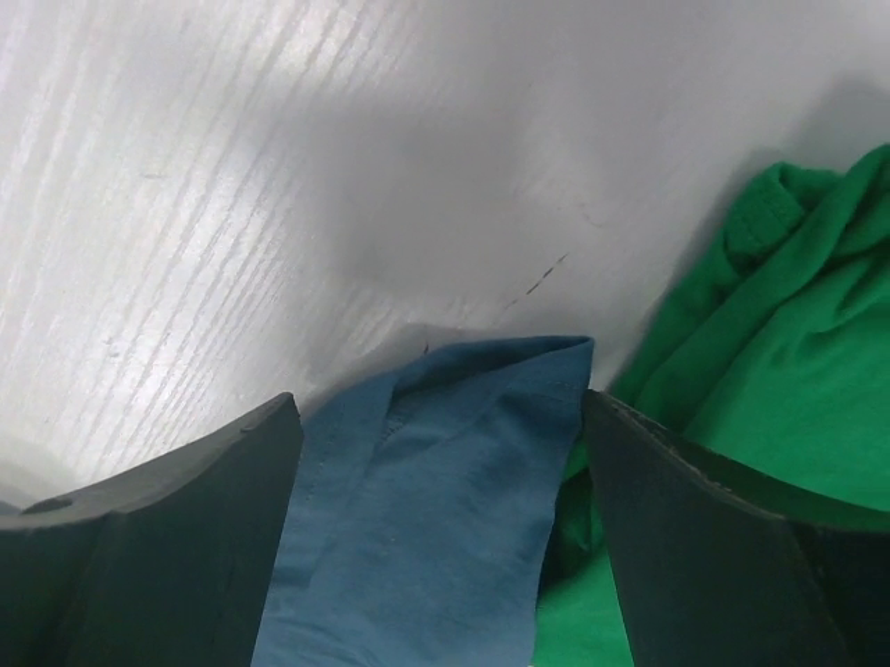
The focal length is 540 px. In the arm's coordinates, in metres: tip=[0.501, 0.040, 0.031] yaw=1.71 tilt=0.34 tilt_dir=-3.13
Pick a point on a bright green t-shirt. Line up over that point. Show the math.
Bright green t-shirt: at (779, 348)
Where the gripper would land: (436, 374)
Error right in the picture ≈ 0.080 m
Error up in the picture ≈ 0.025 m
Picture right, in the arm's axes = (cos(yaw), sin(yaw)) = (cos(1.71), sin(1.71)) = (-0.139, 0.990)
Picture up, in the arm's axes = (-sin(yaw), cos(yaw)) = (-0.990, -0.139)
Move = error right × picture right + error up × picture up = 0.080 × (-0.139, 0.990) + 0.025 × (-0.990, -0.139) = (-0.036, 0.076) m
New position = tip + move = (0.501, 0.040) + (-0.036, 0.076) = (0.465, 0.116) m
Distance to move = √((-0.036)² + 0.076²) = 0.084 m
Lined up already (within 0.02 m)? 0.084 ≥ 0.02, so no
